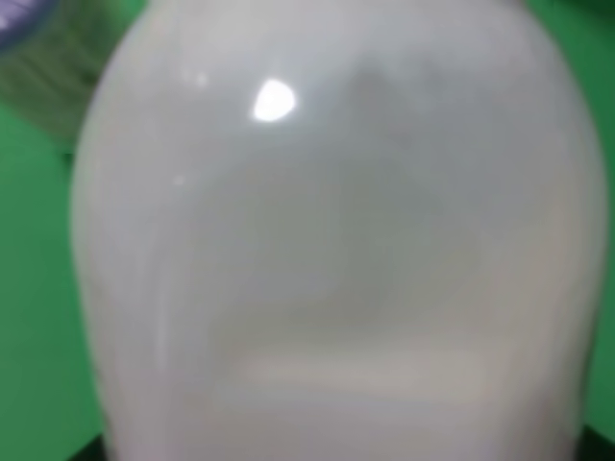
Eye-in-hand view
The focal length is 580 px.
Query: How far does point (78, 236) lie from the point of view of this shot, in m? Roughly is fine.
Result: 0.27 m.
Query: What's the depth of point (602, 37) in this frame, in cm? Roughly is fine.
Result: 28 cm.
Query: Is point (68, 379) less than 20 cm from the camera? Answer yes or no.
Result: No.
